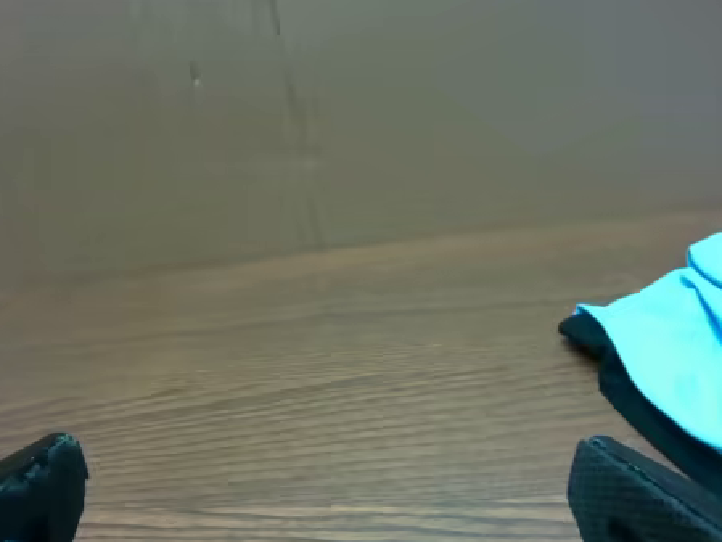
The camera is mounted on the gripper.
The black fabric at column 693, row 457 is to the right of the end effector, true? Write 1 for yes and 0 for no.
1

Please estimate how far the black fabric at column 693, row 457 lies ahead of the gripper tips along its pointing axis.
14.8 cm

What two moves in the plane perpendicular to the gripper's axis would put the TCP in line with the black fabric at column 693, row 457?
20.3 cm to the right / 14.3 cm down

